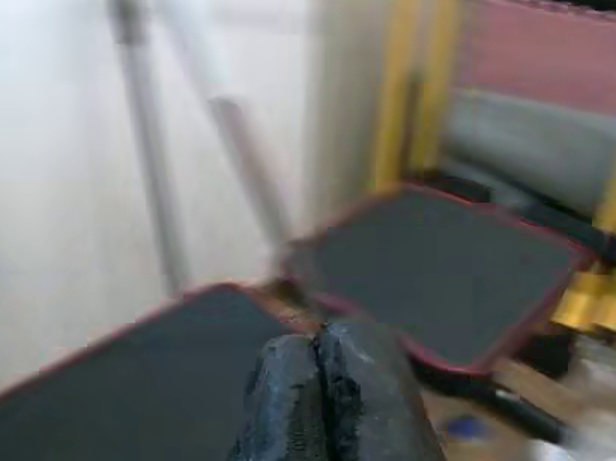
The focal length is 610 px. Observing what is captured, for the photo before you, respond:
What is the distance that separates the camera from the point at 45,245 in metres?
0.864

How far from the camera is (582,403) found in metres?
1.058

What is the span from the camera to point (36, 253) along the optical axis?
85.9 centimetres

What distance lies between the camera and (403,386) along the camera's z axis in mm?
78

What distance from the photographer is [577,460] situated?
0.918 metres

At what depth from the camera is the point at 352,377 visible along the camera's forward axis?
0.078 m

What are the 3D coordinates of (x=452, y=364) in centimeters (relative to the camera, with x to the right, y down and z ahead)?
(12.5, 11.5, 52.2)

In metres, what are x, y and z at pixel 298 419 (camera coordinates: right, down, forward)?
(-0.001, 0.023, 0.073)

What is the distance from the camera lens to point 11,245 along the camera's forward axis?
82.5 centimetres

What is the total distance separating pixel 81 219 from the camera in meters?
0.894

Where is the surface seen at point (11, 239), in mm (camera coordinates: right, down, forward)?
(-410, 12, 822)

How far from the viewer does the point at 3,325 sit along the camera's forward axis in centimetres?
86.1
